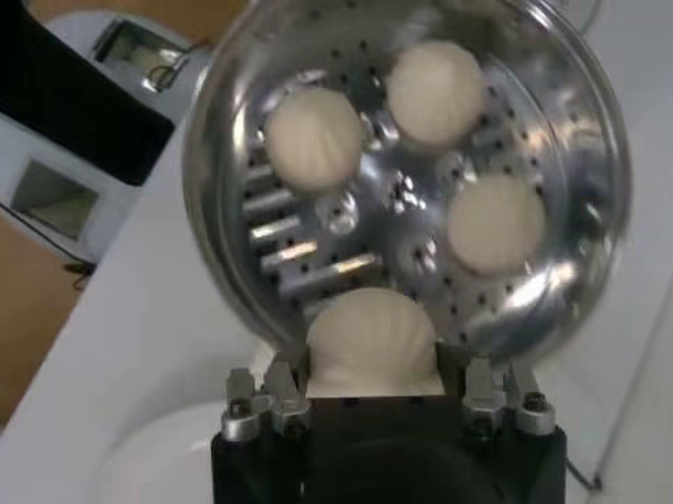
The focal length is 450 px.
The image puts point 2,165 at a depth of 1.030m.
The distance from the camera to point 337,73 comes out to 0.368m.
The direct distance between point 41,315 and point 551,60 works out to 1.351m.
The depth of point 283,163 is 0.335m.
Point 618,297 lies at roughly 0.508m from the camera.
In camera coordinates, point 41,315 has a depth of 1.240m.
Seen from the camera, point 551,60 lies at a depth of 0.321m.
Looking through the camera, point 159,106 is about 1.065m away.
